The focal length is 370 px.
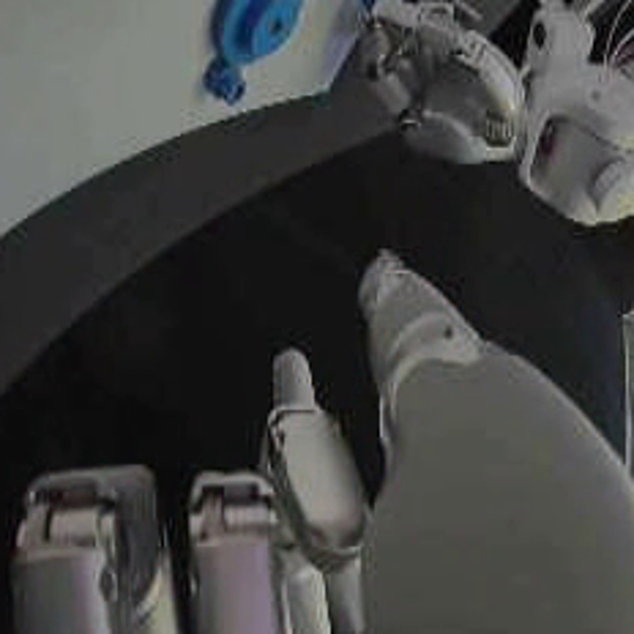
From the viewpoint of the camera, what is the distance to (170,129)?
0.790ft

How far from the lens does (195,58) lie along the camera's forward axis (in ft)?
0.683

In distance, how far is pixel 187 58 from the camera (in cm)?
20.3

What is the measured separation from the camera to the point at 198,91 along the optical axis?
233 millimetres

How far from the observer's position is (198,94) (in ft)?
0.770

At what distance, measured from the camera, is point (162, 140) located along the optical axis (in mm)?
242

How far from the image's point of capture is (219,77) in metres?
0.224
